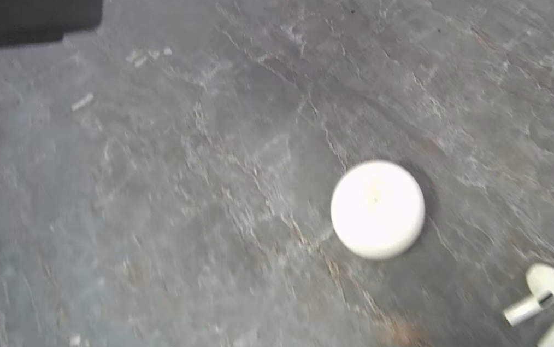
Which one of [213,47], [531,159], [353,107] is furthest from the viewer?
[213,47]

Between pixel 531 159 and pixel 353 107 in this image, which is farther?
pixel 353 107

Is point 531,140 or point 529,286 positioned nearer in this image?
point 529,286

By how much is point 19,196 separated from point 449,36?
30.5 cm

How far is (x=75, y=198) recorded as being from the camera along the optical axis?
274 millimetres

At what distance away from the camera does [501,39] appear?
0.727 feet

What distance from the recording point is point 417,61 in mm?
236

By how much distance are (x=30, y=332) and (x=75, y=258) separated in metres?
0.039

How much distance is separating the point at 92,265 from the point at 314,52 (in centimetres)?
18.7

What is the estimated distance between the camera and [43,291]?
25.1 centimetres

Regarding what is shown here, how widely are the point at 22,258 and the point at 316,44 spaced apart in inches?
8.84

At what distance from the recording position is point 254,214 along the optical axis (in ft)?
0.746

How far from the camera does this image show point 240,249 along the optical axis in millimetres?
221

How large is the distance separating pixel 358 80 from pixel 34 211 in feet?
0.734

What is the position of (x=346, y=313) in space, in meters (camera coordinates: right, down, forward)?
(0.036, 0.066, 0.186)

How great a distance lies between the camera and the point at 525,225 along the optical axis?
0.562 feet

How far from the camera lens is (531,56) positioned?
209mm

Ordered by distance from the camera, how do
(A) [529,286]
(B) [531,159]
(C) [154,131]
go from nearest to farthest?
1. (A) [529,286]
2. (B) [531,159]
3. (C) [154,131]

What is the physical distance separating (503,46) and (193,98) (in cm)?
21.9

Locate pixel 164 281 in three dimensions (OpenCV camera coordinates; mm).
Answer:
(-59, 56, 228)

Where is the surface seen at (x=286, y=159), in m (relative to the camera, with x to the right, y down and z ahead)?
(0.008, -0.009, 0.237)

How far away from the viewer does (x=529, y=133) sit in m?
0.189

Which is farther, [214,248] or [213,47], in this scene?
[213,47]
